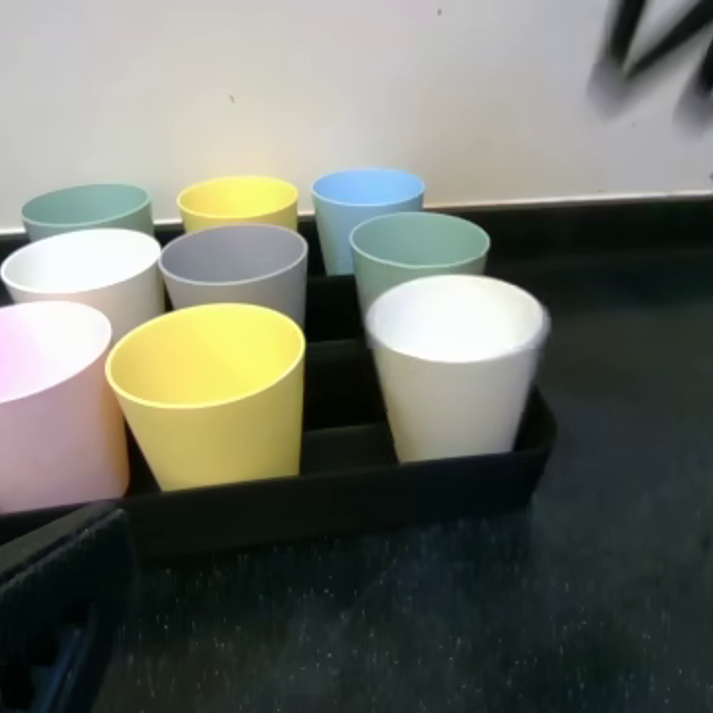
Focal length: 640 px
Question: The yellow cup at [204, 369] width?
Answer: 6.7 cm

